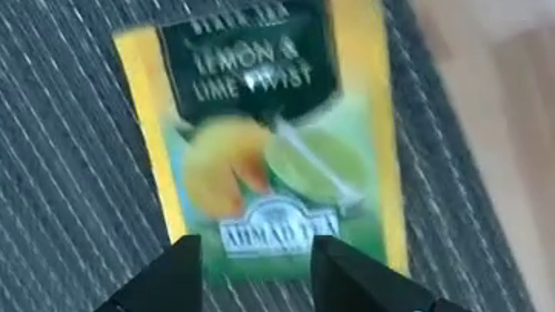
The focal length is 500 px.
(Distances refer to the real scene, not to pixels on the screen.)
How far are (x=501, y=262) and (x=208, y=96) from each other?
88 millimetres

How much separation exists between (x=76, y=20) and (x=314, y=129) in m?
0.070

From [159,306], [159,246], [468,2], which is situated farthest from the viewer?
[159,246]

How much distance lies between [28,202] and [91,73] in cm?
4.9

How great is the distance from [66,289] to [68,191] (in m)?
0.037

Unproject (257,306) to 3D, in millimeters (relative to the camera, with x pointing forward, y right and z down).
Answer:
(150, -6, 46)

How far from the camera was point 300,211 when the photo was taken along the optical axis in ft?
0.442

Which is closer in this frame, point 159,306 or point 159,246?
point 159,306

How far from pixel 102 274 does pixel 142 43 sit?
0.076 metres

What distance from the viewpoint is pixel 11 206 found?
0.152 m

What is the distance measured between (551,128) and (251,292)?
0.292 ft

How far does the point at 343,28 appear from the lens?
4.70 inches

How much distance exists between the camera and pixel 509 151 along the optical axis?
4.99 inches

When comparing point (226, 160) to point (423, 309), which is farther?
point (226, 160)

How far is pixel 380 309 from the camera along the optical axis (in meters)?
0.075

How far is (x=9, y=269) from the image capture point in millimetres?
160

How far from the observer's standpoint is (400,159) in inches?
5.15

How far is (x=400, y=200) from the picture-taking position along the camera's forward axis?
0.130m

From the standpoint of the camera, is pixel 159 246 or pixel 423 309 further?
pixel 159 246

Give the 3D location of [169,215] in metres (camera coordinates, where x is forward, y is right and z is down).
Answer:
(0.141, -0.031, 0.017)

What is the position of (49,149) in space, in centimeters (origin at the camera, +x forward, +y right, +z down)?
(14.3, -6.8, -0.2)

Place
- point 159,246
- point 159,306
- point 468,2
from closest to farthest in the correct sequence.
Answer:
point 159,306 < point 468,2 < point 159,246

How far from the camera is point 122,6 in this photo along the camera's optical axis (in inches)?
5.02
